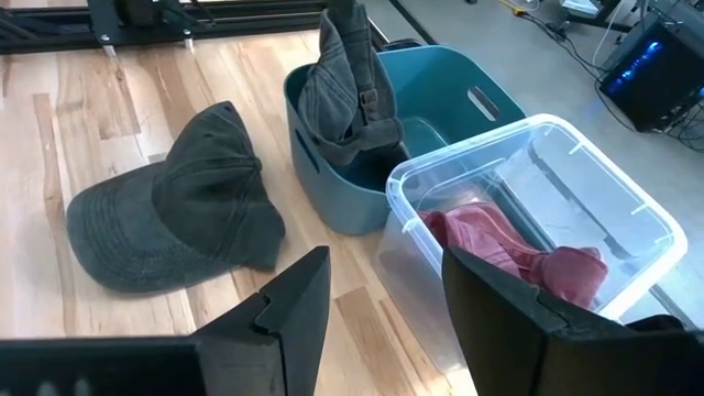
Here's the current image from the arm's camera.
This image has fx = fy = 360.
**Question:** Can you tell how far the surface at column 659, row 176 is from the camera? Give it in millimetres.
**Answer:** About 2074 millimetres.

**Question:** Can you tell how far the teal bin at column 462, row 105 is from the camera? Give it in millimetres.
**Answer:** About 513 millimetres.

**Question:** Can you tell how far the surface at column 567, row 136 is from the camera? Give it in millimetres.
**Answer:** About 397 millimetres.

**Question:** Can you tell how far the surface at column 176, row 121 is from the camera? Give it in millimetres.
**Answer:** About 471 millimetres.

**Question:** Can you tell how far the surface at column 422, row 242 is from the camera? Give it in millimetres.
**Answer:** About 271 millimetres.

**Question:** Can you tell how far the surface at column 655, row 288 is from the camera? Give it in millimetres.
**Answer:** About 1580 millimetres.

